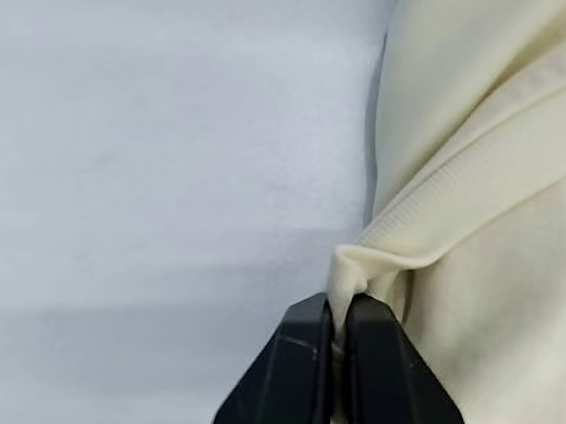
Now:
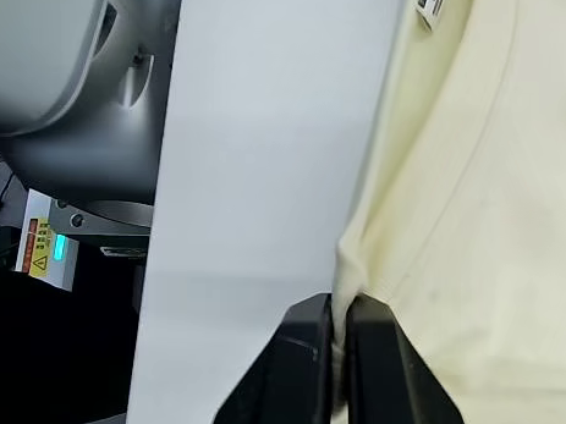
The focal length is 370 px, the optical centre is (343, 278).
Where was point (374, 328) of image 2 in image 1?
on the gripper
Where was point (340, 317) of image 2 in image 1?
on the gripper
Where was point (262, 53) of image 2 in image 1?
out of view
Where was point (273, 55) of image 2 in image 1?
out of view
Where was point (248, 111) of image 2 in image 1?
out of view
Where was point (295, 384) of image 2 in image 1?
on the gripper
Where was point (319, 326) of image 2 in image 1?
on the gripper
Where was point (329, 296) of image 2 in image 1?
on the gripper
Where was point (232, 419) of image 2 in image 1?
on the gripper
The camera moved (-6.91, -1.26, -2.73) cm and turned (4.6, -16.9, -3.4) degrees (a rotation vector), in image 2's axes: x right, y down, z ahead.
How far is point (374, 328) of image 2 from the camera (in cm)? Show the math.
Same point in image 1: it moves with the camera, so can't triangulate
Depth ≈ 7.3 cm
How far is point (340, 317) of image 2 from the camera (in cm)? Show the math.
Same point in image 1: it moves with the camera, so can't triangulate
Depth ≈ 8.3 cm
